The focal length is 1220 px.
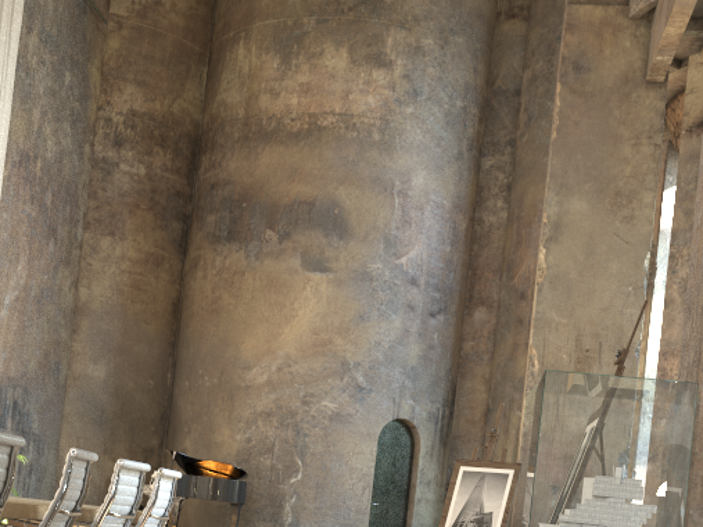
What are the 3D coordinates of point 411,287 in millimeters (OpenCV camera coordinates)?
(969, 416, 20426)

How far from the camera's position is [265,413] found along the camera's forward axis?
64.4 ft

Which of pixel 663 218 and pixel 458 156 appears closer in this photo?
pixel 663 218

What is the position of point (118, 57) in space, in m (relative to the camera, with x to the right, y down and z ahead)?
(-4.02, -3.50, 21.55)

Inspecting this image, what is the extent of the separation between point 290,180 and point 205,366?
132 inches

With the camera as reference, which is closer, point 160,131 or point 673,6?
point 673,6

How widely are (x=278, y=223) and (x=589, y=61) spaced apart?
308 inches

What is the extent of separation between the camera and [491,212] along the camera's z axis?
22.0 meters

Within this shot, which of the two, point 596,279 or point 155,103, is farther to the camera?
point 155,103

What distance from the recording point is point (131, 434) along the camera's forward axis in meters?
20.8

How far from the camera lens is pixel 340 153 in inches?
804

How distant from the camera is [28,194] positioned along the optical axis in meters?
18.3

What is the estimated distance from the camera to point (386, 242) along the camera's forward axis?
66.7 ft

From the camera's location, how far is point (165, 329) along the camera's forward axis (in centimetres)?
2163

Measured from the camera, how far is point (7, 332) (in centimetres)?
1766

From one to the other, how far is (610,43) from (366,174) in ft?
24.0

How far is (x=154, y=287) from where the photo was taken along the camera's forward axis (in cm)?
2147

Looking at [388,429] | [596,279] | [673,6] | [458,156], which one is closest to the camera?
[673,6]

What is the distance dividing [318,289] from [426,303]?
1.89m

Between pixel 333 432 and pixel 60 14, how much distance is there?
7.72 m

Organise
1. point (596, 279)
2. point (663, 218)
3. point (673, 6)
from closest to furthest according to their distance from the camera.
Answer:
point (673, 6) < point (596, 279) < point (663, 218)

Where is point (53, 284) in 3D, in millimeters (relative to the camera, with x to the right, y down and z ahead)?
(-4781, 316, 19482)

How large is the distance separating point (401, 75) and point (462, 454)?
6.38 metres
